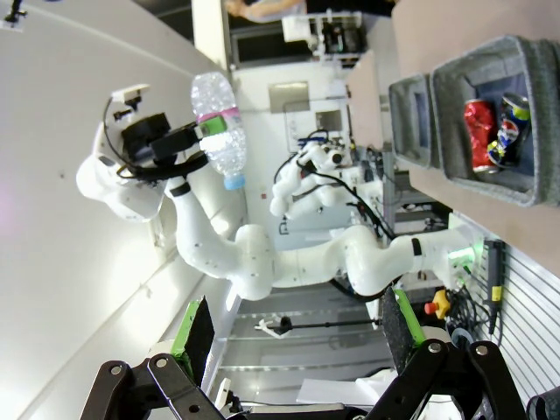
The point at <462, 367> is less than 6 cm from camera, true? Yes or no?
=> no
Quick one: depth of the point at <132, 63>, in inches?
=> 98.0 in
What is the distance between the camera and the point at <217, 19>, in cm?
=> 541.1 cm
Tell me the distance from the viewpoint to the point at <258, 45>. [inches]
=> 235.0 in
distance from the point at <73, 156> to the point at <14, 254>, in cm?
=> 79.4 cm
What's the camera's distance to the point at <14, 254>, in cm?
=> 123.2 cm
